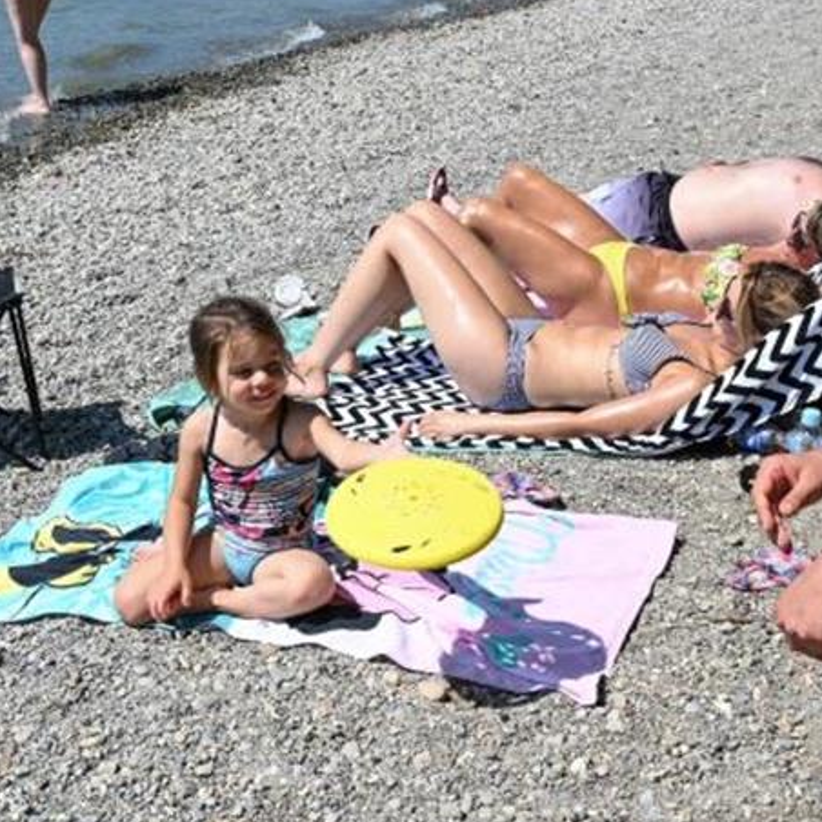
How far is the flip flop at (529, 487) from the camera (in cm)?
487.1
